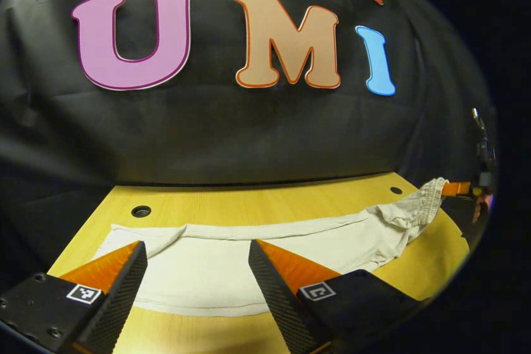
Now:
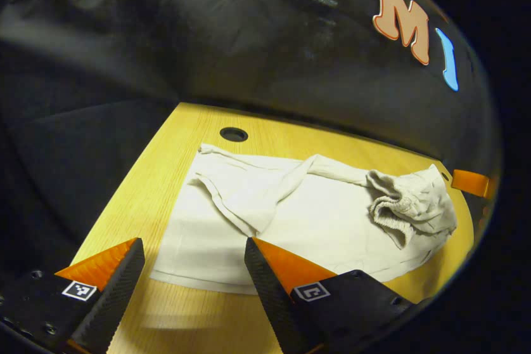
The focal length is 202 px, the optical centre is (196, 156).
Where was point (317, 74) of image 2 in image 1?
[202, 149]
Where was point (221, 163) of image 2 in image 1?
[125, 235]
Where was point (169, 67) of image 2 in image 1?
[95, 165]
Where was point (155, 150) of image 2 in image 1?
[86, 228]
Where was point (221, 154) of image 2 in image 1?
[123, 229]
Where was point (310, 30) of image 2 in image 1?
[181, 115]
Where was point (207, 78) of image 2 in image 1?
[122, 169]
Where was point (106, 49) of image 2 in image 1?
[52, 157]
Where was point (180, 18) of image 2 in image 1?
[89, 130]
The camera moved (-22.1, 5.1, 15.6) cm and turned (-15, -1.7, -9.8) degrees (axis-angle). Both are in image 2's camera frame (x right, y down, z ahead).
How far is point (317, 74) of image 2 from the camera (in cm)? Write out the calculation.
In image 1: (202, 149)
Lens distortion: too large to triangulate
Depth ≈ 35.6 cm
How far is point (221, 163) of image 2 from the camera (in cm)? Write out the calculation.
In image 1: (125, 235)
Lens distortion: too large to triangulate
Depth ≈ 29.3 cm
